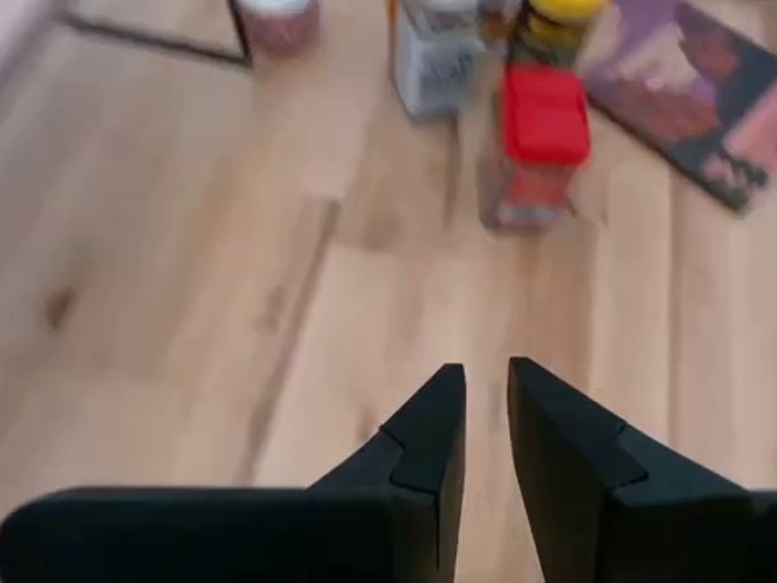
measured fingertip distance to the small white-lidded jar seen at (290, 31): 35.6cm
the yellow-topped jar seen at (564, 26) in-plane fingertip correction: right by 6.3cm, then up by 9.9cm
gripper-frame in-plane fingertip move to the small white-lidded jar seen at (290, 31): left by 11.6cm, then up by 10.7cm
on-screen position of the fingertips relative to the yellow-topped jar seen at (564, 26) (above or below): below
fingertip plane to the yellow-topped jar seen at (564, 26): 24.1cm
